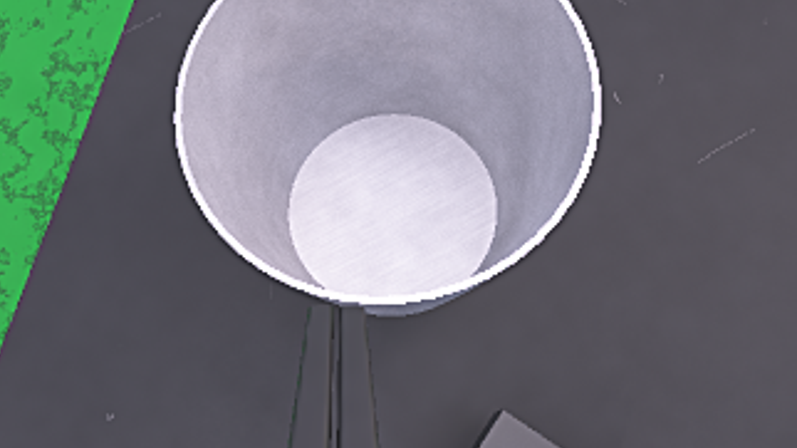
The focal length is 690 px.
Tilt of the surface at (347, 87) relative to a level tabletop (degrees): 81
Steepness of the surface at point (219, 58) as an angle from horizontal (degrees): 83
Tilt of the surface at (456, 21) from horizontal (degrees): 82
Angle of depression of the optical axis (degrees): 72
